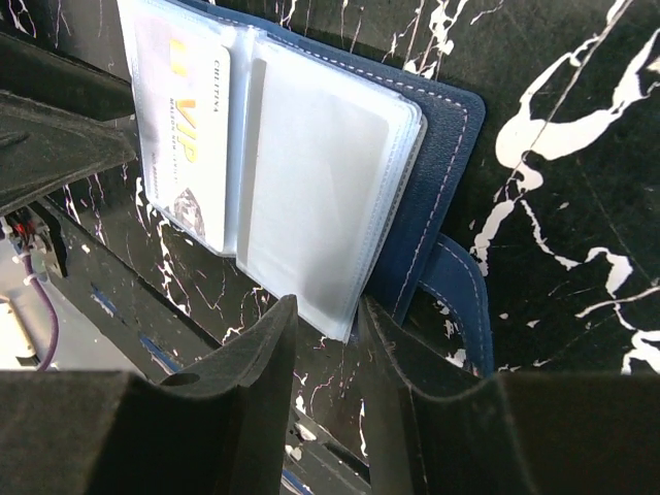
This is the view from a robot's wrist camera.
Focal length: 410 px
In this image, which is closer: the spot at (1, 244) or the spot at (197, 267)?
the spot at (197, 267)
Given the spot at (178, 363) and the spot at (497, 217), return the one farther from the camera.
the spot at (178, 363)
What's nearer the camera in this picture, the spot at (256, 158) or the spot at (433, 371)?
the spot at (433, 371)
